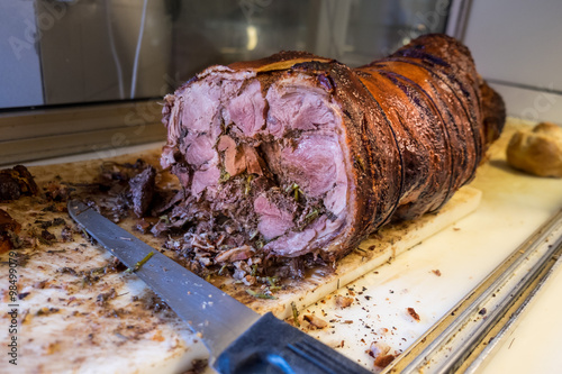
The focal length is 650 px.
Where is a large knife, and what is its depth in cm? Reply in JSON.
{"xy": [215, 310], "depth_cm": 56.5}
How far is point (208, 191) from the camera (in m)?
0.713
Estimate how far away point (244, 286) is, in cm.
63.6
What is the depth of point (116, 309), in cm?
58.8
